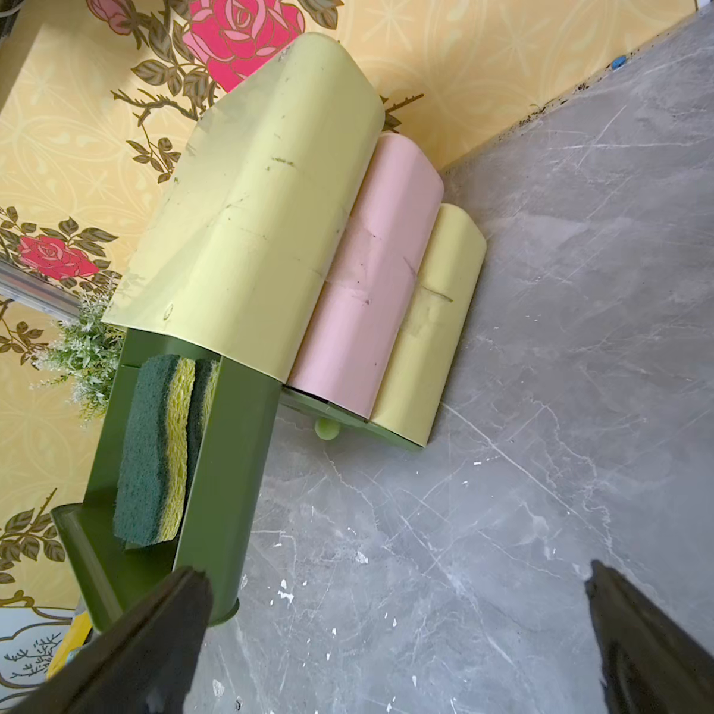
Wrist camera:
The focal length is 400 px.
Operator: how far ahead of the gripper tips is the sponge located at (173, 395) along its axis
Robot: roughly 0.170 m
Operator: You're trying to reach the sponge located at (173, 395). Move left or right?
Robot: left
